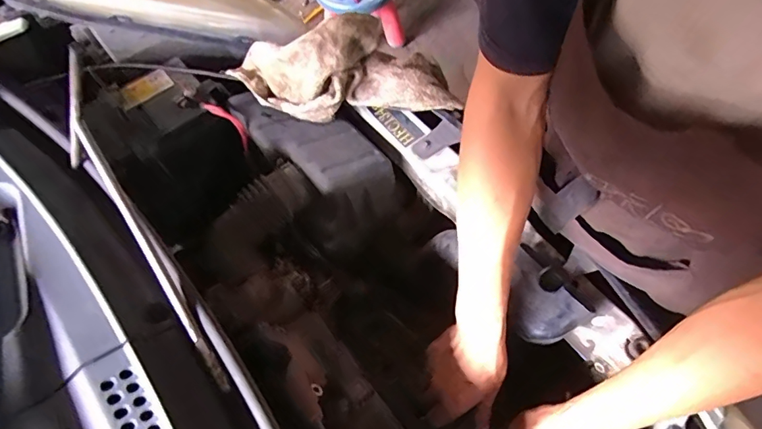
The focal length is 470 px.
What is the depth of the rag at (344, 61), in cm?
65.4
